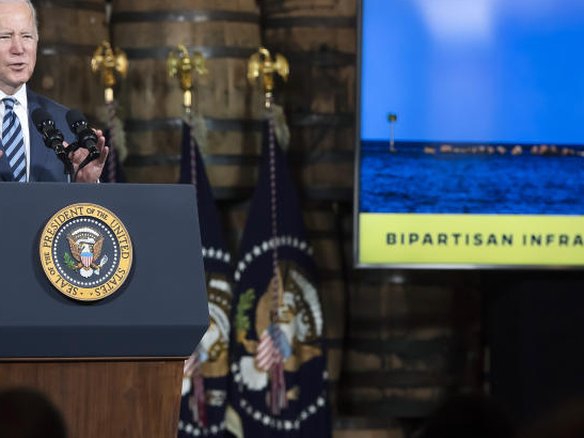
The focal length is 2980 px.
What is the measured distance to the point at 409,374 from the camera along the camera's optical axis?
11558 millimetres

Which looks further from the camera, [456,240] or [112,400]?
[456,240]

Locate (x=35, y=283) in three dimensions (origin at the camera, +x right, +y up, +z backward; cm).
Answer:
(-49, -12, -572)

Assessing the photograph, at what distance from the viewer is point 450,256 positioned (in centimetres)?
1059

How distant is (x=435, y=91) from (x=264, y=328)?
1112 mm

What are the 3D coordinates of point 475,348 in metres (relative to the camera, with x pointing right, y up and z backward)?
(0.73, -0.51, -11.81)

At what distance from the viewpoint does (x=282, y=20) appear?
11465mm

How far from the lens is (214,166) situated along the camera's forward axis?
1121cm

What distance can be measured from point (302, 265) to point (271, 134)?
0.54 meters

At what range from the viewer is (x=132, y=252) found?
5861 mm

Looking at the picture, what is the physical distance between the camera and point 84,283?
5.74 m

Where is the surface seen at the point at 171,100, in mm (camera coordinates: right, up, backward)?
(-453, 443, -11192)

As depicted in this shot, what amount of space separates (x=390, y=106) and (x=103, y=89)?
1263 mm

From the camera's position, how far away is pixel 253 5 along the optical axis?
11442 mm

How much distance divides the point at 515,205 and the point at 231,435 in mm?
1353

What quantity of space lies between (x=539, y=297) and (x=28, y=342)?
524 centimetres

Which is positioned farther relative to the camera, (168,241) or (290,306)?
(290,306)

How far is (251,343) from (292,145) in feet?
2.94

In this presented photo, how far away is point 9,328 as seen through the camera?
5.62 metres

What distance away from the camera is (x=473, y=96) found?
10.6 metres

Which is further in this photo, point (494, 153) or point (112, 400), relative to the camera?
point (494, 153)
